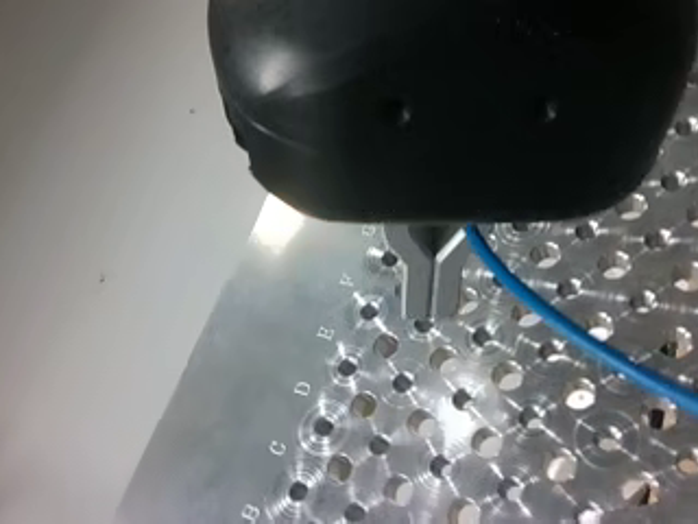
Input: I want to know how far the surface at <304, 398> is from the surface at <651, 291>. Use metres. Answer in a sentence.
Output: I get 0.110 metres.
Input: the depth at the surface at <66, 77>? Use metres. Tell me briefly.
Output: Maybe 1.682 metres.
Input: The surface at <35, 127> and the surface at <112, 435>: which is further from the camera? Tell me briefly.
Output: The surface at <35, 127>, I'd say.
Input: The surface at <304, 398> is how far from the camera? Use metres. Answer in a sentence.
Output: The camera is 0.213 metres from the surface at <304, 398>.
